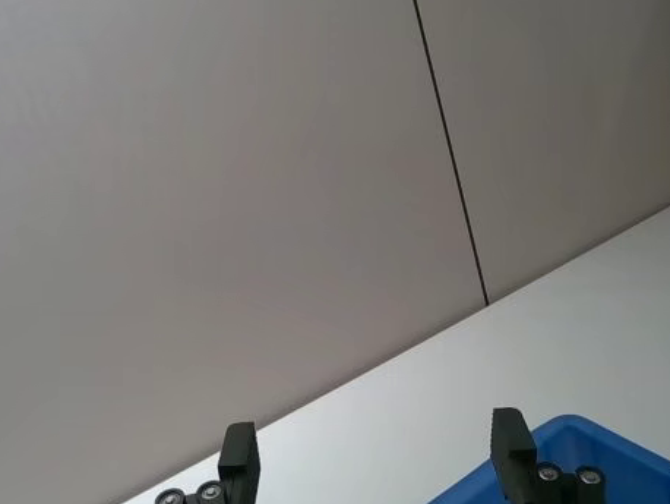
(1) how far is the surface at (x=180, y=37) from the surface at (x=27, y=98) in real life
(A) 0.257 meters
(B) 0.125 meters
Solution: (B) 0.125 meters
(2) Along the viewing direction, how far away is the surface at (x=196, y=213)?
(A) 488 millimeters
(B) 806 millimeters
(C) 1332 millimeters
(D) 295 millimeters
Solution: (A) 488 millimeters
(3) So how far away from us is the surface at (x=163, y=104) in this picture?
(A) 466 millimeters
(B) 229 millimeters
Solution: (A) 466 millimeters
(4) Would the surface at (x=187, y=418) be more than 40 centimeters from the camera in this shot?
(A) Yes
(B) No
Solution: (A) Yes
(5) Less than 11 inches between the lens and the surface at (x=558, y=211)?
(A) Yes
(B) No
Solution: (B) No
